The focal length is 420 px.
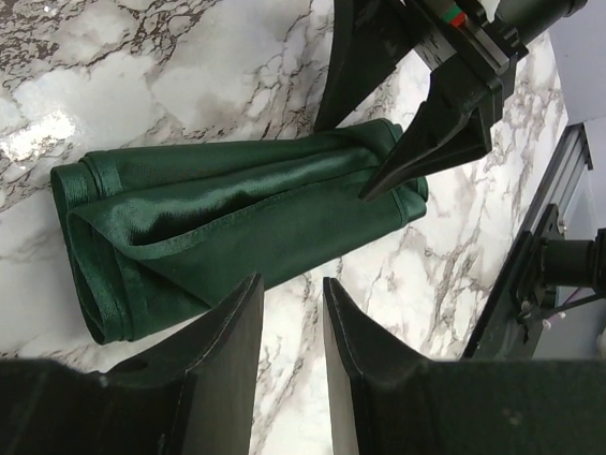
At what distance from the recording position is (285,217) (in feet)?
0.776

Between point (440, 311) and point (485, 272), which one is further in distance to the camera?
point (485, 272)

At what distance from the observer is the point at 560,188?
64.6 centimetres

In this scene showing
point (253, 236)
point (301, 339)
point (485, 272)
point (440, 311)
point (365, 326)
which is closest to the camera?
point (365, 326)

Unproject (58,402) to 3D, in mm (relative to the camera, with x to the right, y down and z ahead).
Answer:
(-21, 15, 36)

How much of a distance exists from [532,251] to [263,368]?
0.436 meters

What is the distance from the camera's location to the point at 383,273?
0.333 m

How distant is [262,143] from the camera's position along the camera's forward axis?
236 mm

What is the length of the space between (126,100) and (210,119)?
4.6 centimetres

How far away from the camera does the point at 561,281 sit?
53.5 cm

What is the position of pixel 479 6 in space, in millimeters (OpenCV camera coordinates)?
(67, -83, 158)

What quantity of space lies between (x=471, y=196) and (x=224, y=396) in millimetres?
412

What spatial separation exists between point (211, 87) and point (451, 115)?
0.128 metres

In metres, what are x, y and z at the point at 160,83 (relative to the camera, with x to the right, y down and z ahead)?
(-0.071, -0.072, 0.211)

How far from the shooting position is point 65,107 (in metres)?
0.182

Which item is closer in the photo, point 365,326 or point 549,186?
point 365,326

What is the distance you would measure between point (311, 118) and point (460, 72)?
0.134 meters

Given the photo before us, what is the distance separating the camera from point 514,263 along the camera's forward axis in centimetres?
51.1

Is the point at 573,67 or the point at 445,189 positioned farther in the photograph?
the point at 573,67

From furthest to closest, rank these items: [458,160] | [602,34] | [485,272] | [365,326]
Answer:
[602,34] → [485,272] → [458,160] → [365,326]

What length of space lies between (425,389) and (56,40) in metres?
0.208

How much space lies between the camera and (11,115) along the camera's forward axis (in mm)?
168

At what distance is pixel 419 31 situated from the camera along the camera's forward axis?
20.2cm
